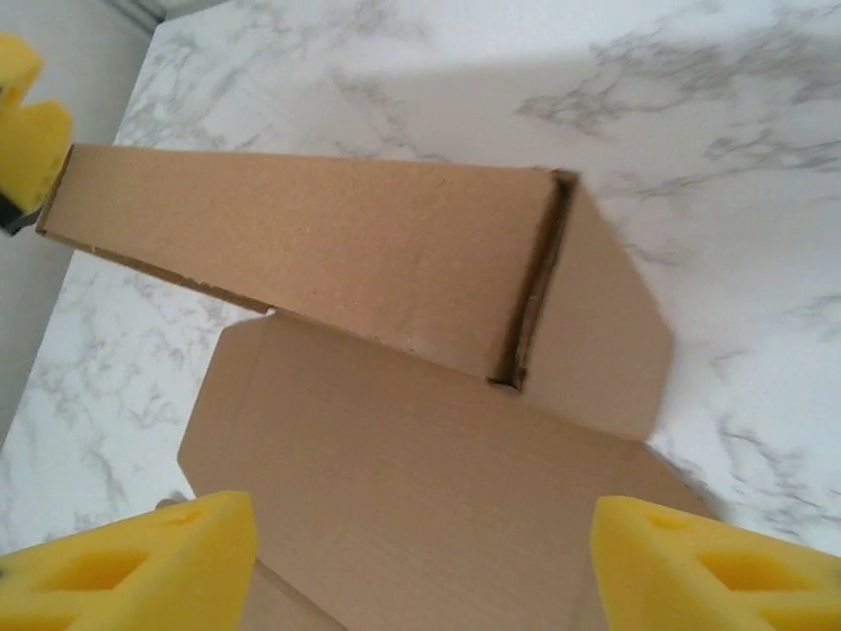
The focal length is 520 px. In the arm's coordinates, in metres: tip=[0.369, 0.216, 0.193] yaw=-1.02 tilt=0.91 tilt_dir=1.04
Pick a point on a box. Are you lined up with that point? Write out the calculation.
Box: pixel (489, 309)
Going straight down, the gripper lands at: (627, 509)
Error right in the picture ~ 0.006 m, after correcting for the viewing angle (in raw pixels, the point is left of the landing spot)
Error up in the picture ~ 0.046 m
Picture right, in the arm's axes = (cos(yaw), sin(yaw)) = (cos(-1.02), sin(-1.02)) = (0.523, -0.852)
Picture up, in the arm's axes = (-sin(yaw), cos(yaw)) = (0.852, 0.523)
Move = error right * picture right + error up * picture up = 0.006 * (0.523, -0.852) + 0.046 * (0.852, 0.523) = (0.042, 0.019) m
Target = tip + move = (0.369, 0.216) + (0.042, 0.019) = (0.411, 0.235) m
Length of the move = sqrt(0.042**2 + 0.019**2) = 0.046 m
Lined up (within 0.02 m)? 0.046 >= 0.02, so no
